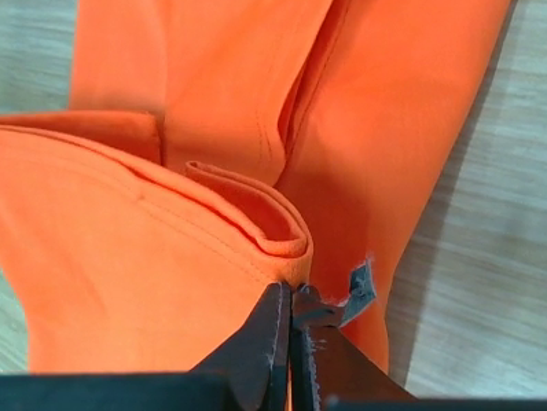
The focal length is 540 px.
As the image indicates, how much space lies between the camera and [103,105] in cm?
30.2

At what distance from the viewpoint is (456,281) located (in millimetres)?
196

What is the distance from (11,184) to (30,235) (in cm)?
2.6

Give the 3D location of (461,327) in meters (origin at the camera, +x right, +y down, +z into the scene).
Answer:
(0.070, 0.046, 0.195)

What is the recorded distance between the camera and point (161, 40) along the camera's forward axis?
272 mm

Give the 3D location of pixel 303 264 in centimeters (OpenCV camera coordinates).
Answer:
(0.9, 1.7, 15.4)

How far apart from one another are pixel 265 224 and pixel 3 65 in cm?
30.2

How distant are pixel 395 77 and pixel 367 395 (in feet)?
0.482

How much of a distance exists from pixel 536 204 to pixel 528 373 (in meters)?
0.059

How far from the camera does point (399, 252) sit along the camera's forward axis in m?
0.204

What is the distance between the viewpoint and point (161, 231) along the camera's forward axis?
8.22 inches

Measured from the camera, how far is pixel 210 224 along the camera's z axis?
0.594 ft

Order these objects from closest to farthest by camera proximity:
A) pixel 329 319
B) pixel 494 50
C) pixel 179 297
pixel 329 319 → pixel 494 50 → pixel 179 297

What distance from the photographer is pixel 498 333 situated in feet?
0.615

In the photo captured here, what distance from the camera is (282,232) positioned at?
0.167 meters

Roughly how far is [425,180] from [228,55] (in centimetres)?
10.4

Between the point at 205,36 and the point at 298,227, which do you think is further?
the point at 205,36

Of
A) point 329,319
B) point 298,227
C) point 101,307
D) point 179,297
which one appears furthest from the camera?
point 101,307

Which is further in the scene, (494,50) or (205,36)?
(205,36)

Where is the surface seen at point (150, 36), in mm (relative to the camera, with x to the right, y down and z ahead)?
(-61, -84, 278)

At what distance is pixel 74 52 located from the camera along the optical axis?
0.316m

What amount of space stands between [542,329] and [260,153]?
0.425 feet

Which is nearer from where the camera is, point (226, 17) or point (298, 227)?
point (298, 227)
